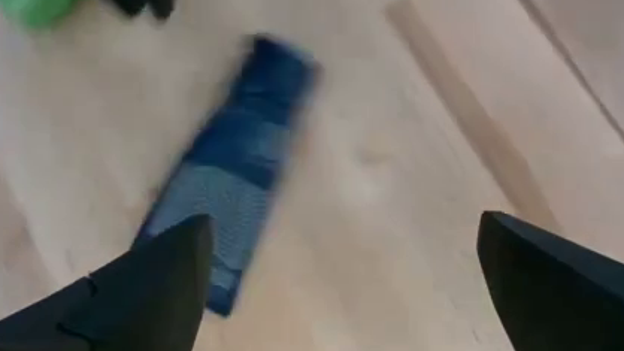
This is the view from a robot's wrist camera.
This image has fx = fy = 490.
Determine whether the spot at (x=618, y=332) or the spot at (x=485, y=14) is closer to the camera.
Pretty sure it's the spot at (x=618, y=332).
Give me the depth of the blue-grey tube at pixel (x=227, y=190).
The camera is 17.6 centimeters from the blue-grey tube at pixel (x=227, y=190).
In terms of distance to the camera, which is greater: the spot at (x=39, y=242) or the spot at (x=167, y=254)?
The farther one is the spot at (x=39, y=242).
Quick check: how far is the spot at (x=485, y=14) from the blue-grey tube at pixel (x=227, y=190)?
My estimate is 11.5 centimeters.
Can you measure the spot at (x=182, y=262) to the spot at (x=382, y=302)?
I'd say 11.1 centimeters.
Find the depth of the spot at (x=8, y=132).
I'd say 21.9 centimeters.
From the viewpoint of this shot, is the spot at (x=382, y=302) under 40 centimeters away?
yep
